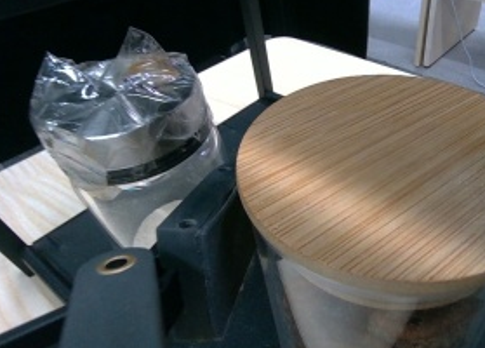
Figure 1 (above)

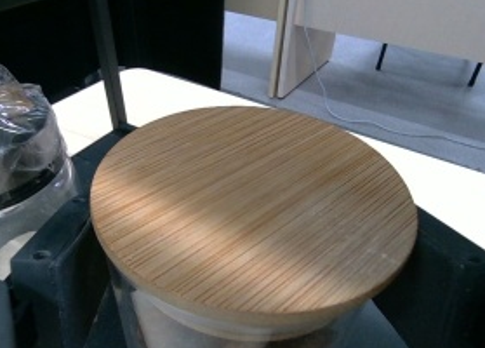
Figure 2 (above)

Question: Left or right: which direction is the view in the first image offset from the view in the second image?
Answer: left

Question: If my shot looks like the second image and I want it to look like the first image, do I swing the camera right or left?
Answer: left

